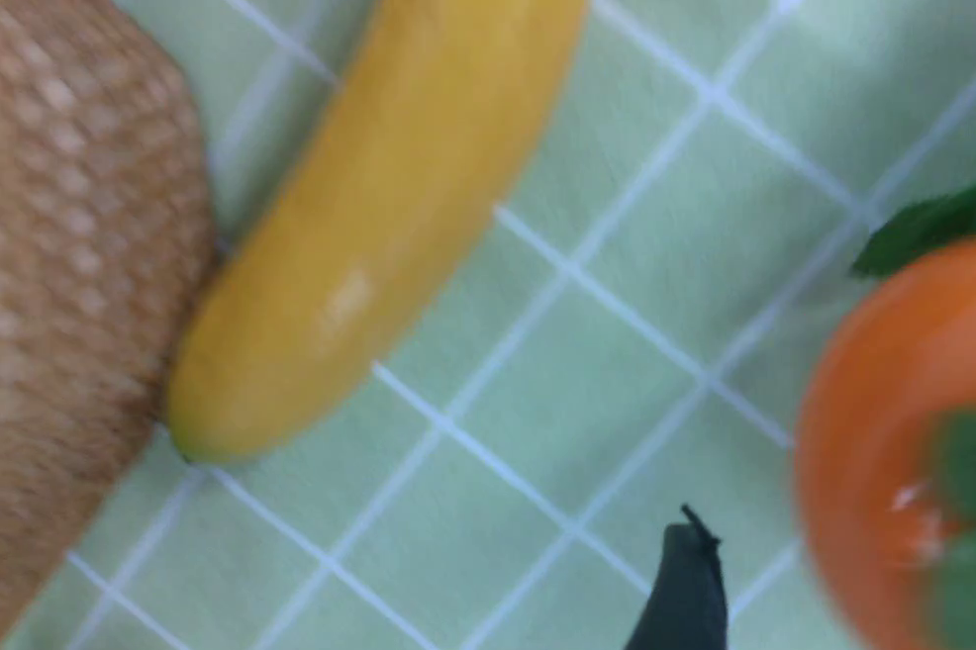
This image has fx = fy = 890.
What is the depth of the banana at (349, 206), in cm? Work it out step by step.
Physical size ≈ 3.4 cm
Edge pixels: (290, 172), (453, 267)
Size in the image = sqrt((453 - 290)^2 + (267 - 172)^2) = 189 px
Distance from the camera = focal length * physical size / size in the image = 890 * 3.4 / 189 = 16.0 cm
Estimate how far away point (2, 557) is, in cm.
19.0
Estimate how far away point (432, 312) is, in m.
0.195
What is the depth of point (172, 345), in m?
0.191
